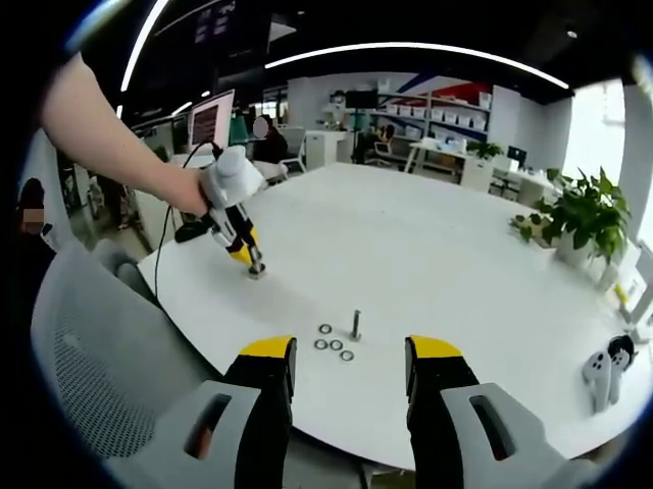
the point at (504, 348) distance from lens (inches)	9.8
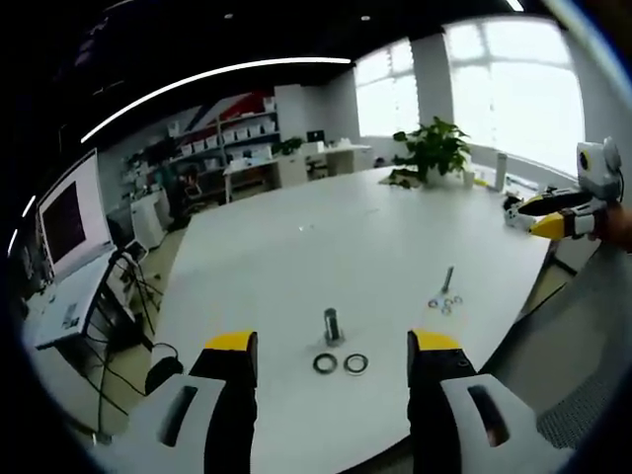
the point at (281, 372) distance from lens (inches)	10.1
